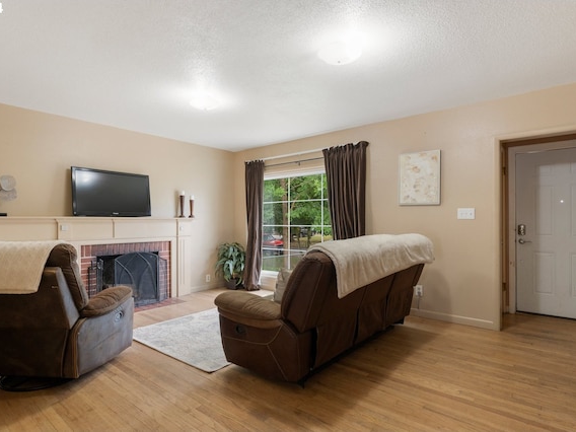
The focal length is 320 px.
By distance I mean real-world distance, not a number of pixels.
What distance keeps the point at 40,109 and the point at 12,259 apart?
8.45ft

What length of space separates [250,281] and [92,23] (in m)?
4.22

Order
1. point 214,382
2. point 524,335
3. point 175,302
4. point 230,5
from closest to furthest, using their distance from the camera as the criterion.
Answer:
1. point 230,5
2. point 214,382
3. point 524,335
4. point 175,302

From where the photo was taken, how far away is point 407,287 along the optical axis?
3341 millimetres

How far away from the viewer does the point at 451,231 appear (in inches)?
148

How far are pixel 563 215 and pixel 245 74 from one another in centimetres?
397

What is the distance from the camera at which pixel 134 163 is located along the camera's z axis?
4603 mm

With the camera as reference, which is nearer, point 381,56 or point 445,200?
point 381,56

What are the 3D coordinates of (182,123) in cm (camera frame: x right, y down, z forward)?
(-142, -124, 427)

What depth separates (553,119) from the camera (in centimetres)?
319

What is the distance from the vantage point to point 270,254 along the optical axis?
226 inches

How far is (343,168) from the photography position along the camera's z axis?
4487 millimetres

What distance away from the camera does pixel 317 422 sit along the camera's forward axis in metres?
1.88

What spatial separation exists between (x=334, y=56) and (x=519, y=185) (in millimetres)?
3265

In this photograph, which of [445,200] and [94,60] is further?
[445,200]

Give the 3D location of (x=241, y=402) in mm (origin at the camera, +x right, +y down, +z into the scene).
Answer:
(-301, 1206, 2080)

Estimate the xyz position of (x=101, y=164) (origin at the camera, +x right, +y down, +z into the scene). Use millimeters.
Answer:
(-2496, -686, 4256)

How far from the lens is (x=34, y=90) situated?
10.2ft

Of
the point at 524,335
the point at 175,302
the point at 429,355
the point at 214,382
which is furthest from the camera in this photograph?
the point at 175,302

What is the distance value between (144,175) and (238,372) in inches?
129

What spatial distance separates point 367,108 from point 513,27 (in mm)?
1662

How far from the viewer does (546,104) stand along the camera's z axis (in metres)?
3.23

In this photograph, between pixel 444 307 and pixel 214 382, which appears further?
pixel 444 307
